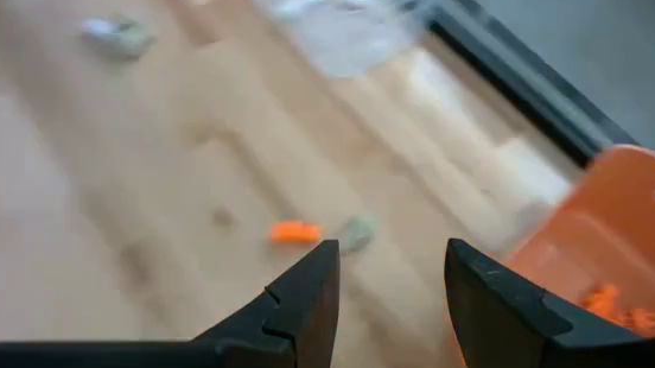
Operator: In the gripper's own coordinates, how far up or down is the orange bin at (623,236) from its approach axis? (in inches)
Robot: Down by 3.3 in
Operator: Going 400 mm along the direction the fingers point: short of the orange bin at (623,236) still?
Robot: Nope
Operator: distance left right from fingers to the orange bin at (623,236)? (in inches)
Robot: Right by 7.8 in
